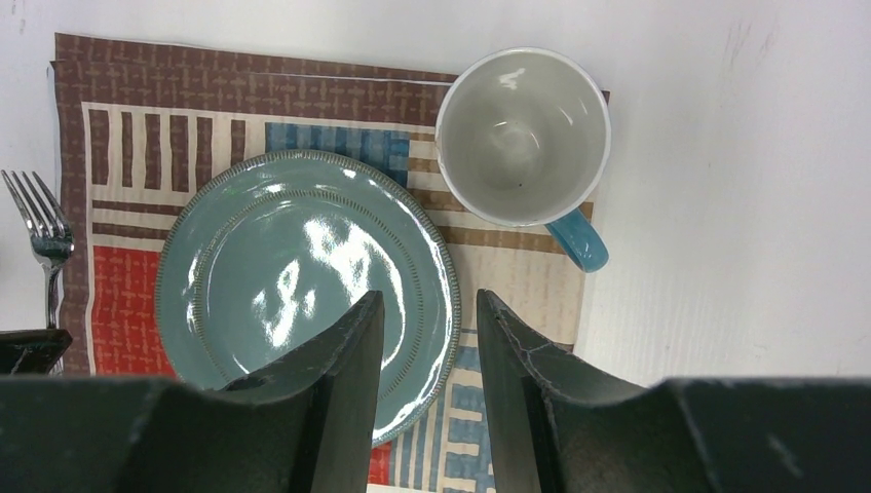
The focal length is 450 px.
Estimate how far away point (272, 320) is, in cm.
32.6
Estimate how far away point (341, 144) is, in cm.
31.4
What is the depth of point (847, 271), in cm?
29.9
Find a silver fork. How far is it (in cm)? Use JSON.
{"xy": [49, 230], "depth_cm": 29.9}
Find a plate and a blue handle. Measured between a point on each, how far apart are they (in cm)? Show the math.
Plate: at (300, 231), depth: about 31.6 cm
Blue handle: at (572, 231), depth: about 22.6 cm
Offset across the image: about 16.6 cm
Depth offset = 31.6 - 22.6 = 9.0 cm
Distance = sqrt(offset across the image^2 + depth offset^2) = sqrt(16.6^2 + 9.0^2) = 18.9 cm
